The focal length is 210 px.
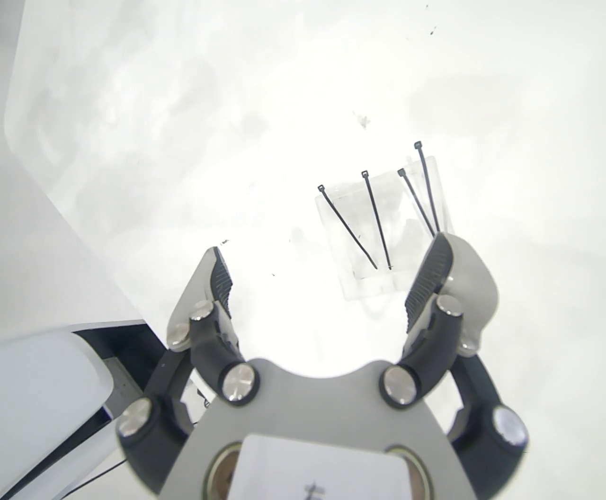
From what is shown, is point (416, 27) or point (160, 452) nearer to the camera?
point (160, 452)

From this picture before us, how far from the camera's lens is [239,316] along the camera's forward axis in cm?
27.0

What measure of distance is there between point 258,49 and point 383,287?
0.897ft

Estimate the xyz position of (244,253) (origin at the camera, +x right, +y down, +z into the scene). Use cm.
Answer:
(-9.2, 2.3, 25.4)

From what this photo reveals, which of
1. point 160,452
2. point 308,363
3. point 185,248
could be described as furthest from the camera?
point 185,248

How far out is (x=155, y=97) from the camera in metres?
0.26

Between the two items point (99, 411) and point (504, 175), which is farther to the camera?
point (99, 411)

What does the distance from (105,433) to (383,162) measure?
547 millimetres

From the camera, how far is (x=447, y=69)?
0.563 ft

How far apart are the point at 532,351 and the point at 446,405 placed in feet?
0.30

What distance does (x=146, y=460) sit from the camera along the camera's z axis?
0.222 feet

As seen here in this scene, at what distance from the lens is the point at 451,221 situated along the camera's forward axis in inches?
7.21

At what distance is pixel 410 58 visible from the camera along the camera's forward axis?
0.18 m

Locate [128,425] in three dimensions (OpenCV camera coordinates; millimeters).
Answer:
(-65, 64, 70)

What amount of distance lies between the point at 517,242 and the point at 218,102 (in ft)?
1.06

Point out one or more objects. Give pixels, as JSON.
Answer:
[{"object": "zip ties", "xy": [378, 220]}, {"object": "clear sheet", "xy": [369, 283]}]

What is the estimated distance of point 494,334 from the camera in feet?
0.60

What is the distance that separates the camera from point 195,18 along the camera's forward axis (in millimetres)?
233
